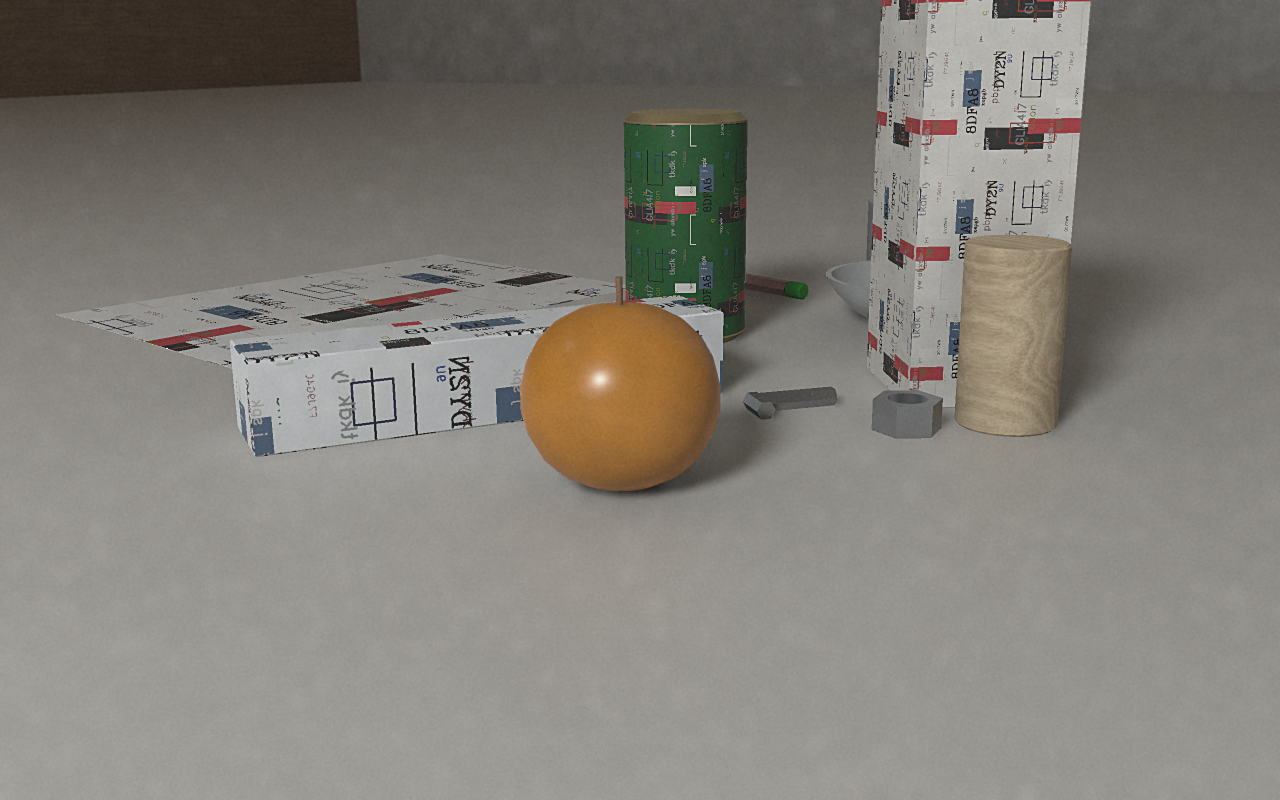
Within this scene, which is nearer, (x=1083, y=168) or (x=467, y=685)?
(x=467, y=685)

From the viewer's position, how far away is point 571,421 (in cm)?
44.3

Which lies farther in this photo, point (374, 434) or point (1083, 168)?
point (1083, 168)

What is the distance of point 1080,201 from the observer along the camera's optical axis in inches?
50.59

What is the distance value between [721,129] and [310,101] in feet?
10.21

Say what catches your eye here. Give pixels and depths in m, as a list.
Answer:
- nut (907, 414): 0.530 m
- box (402, 376): 0.533 m

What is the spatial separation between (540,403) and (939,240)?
20.6 cm

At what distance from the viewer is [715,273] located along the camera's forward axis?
683 millimetres

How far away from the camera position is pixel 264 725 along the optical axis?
1.030 ft

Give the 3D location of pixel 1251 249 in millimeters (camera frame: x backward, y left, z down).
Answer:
(-992, -469, -115)

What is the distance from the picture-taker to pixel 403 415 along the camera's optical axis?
538 millimetres

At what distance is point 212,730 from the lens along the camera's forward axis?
31.2 cm

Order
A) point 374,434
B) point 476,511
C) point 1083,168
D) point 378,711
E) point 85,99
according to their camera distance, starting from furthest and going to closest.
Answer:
point 85,99 > point 1083,168 > point 374,434 > point 476,511 > point 378,711

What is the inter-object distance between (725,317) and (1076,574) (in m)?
0.32

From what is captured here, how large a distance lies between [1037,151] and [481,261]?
0.51 meters

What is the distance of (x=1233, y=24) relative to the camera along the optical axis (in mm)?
3620

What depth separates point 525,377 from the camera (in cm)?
46.2

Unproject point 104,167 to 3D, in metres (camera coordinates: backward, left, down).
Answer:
(-1.721, 0.713, -0.310)
